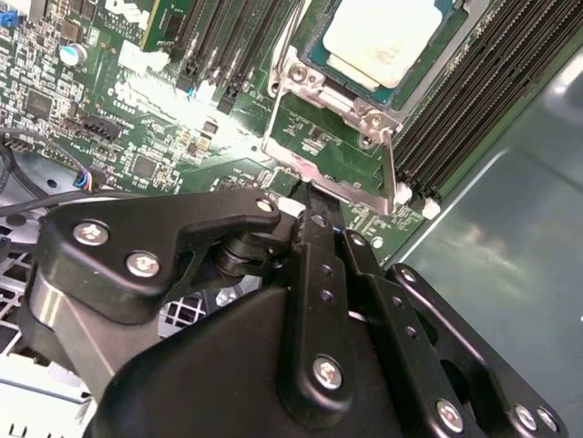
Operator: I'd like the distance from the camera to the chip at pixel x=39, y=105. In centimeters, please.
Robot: The chip at pixel x=39, y=105 sits about 18 cm away.
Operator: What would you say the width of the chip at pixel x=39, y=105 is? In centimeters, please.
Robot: Close to 1 cm.
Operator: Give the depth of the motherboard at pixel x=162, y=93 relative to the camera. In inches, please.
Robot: It's 7 in away.
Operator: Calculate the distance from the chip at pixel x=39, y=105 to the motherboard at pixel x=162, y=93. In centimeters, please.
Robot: Just about 6 cm.
